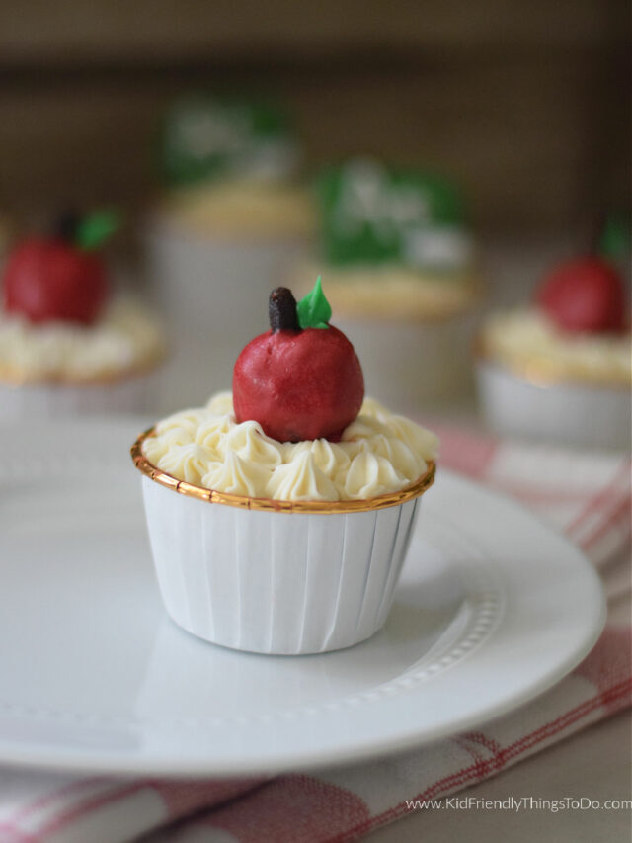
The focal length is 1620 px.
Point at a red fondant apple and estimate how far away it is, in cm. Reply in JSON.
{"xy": [298, 374], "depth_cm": 34.9}
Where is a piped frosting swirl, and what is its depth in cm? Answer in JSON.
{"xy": [291, 463], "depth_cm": 34.4}
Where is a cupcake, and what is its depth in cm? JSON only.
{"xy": [283, 494], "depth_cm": 34.1}
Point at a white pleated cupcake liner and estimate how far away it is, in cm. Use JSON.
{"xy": [276, 571], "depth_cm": 34.6}
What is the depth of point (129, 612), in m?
0.376
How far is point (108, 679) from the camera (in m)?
0.343
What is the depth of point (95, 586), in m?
0.388
